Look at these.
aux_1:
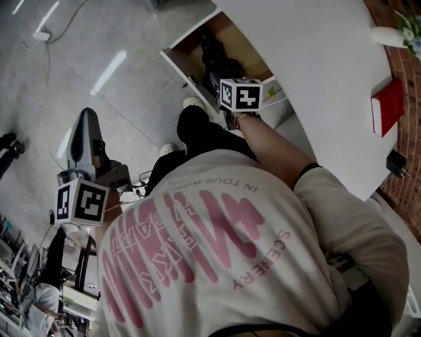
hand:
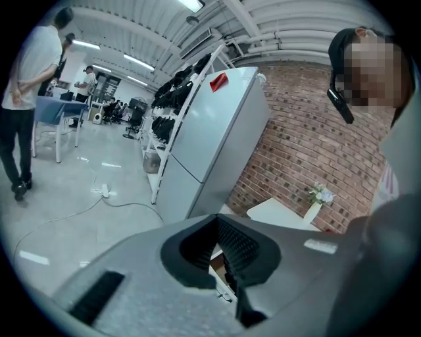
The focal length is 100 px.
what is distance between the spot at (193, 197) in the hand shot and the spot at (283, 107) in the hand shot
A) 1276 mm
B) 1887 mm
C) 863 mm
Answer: A
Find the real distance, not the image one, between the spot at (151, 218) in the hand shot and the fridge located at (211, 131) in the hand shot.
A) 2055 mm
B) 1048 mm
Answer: B
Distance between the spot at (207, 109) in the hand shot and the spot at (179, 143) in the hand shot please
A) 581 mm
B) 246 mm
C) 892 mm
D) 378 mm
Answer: D
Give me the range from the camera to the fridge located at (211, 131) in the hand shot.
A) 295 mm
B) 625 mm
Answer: B
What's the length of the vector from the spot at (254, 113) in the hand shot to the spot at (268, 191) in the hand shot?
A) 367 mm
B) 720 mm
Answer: B
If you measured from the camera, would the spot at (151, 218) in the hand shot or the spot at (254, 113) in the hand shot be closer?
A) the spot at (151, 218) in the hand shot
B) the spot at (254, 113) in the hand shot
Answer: B
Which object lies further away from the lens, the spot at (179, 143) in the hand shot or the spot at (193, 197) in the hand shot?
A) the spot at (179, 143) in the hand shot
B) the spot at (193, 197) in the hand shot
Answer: A
